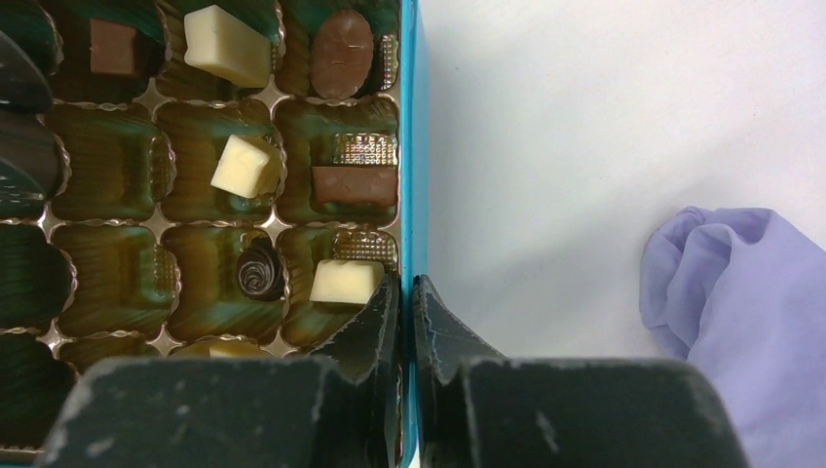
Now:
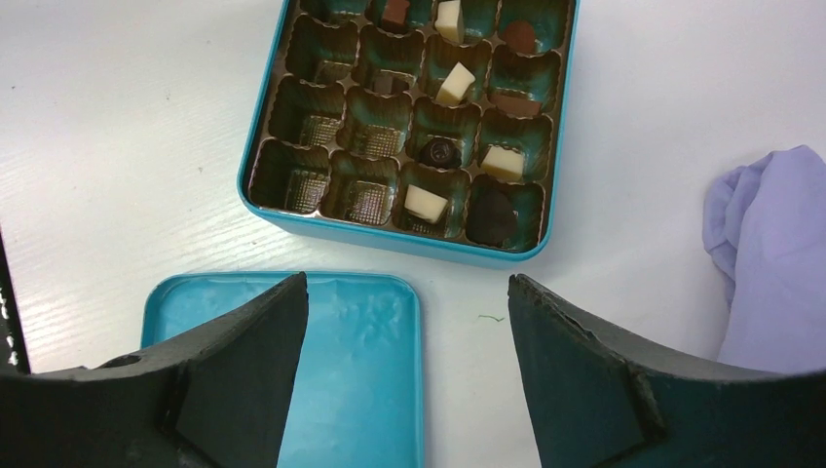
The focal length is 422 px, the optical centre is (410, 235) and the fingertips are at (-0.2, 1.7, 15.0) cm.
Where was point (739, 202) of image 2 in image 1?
[687, 285]
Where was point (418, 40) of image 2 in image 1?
[147, 116]
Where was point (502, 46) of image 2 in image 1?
[286, 101]
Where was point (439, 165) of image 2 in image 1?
[256, 297]
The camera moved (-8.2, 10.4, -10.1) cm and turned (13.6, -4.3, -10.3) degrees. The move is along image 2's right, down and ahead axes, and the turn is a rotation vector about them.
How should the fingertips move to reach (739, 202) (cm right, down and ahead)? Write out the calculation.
Same point in image 1: (687, 285)
Lens distortion: small
Corrected for the turn = (687, 285) rotated by (-13.6, 4.3, 10.3) degrees = (734, 458)
Shift in y = 458 − 202 = 256 px
Pixels from centre = 458 − 235 = 223 px
Depth = (focal length × move down − pixels from centre × move ahead) / shift = (422 × 10.4 − 223 × (-10.1)) / 256 = (4388.8 − (-2252.3)) / 256 = 6641.1 / 256 = 25.9 cm
Right of the camera ≈ 20.4 cm
Down from the camera ≈ -2.1 cm
From the fingertips = (right, down, depth) − fingertips = (20.4, -2.1, 25.9) − (-0.2, 1.7, 15.0) = (20.6, -3.8, 10.9) cm
Between the fingers? no
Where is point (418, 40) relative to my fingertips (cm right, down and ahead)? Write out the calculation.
Same point in image 1: (147, 116)
Lens distortion: small
Corrected for the turn = (147, 116) rotated by (-13.6, 4.3, 10.3) degrees = (214, 183)
Shift in x = 214 − 418 = -204 px
Pixels from centre = 214 − 410 = -196 px
Depth = (focal length × move right − pixels from centre × move ahead) / shift = (422 × (-8.2) − (-196) × (-10.1)) / (-204) = (-3460.4 − 1979.6) / (-204) = -5440 / (-204) = 26.7 cm
Right of the camera = (x − centre x) × depth / focal length = (418 − 410) × 26.7 / 422 = 0.5 cm
Down from the camera = (y − centre y) × depth / focal length = (40 − 235) × 26.7 / 422 = -12.3 cm
From the fingertips = (right, down, depth) − fingertips = (0.5, -12.3, 26.7) − (-0.2, 1.7, 15.0) = (0.7, -14.0, 11.7) cm
Between the fingers? no
